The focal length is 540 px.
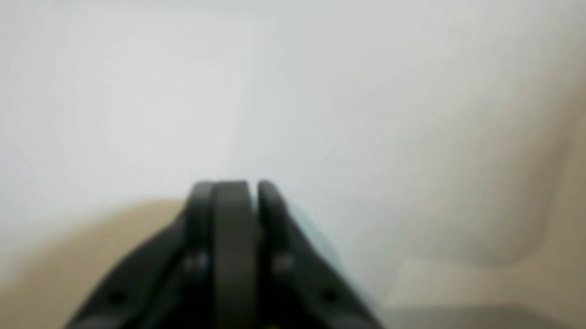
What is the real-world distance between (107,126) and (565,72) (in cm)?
11.0

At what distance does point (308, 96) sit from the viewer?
0.136m

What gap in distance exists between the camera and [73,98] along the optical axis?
0.137 meters

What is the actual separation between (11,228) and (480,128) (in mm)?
121

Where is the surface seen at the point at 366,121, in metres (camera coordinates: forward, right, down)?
(0.135, 0.017, -0.010)

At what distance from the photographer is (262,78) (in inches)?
5.37

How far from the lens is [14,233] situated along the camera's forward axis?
13.5 cm

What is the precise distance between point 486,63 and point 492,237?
4.1 cm

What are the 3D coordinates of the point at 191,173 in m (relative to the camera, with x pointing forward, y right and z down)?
(0.134, -0.026, 0.003)

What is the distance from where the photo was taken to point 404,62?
136 mm

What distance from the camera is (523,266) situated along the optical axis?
0.130m

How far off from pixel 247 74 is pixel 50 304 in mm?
79

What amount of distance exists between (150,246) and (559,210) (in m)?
0.094

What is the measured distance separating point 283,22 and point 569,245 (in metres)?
0.085

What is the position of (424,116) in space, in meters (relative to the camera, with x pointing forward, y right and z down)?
(0.134, 0.030, -0.011)

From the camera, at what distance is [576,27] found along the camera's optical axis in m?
0.134

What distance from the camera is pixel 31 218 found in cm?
13.5

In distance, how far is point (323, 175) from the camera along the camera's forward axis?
134mm
